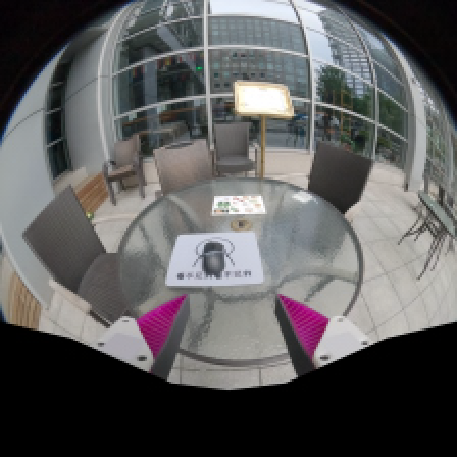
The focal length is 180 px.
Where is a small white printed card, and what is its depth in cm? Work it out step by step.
Location: (196, 260)
Endpoints: (172, 260), (260, 260)
Size in pixels = 260 - 172 = 88 px
Physical size ≈ 26.3 cm
Distance from the camera = focal length * physical size / size in pixels = 180 * 26.3 / 88 = 53.8 cm
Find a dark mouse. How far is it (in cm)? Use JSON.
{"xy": [213, 254], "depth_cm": 48.4}
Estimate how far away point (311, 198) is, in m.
0.788
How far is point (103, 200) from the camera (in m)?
2.580
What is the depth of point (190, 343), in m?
0.327
